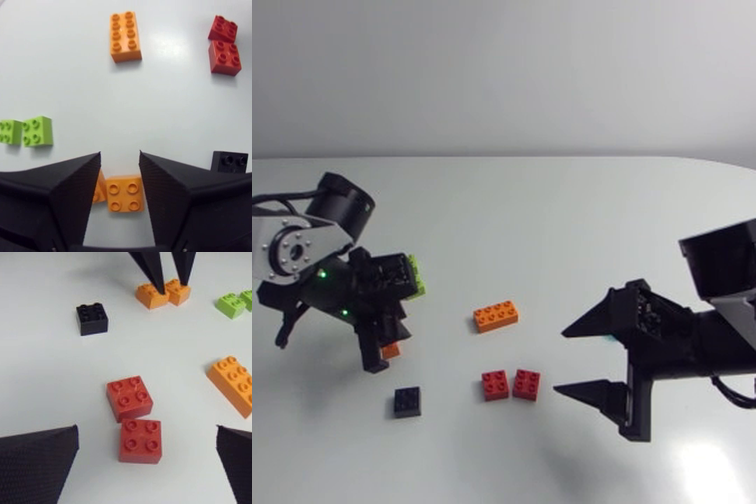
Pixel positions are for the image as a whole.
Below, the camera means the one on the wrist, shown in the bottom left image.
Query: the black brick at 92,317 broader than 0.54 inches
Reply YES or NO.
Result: YES.
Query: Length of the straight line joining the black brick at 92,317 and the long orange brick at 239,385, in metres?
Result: 0.171 metres.
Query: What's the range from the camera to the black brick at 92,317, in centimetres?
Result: 27.2 centimetres.
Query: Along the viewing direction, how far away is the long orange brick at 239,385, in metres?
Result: 0.243 metres.
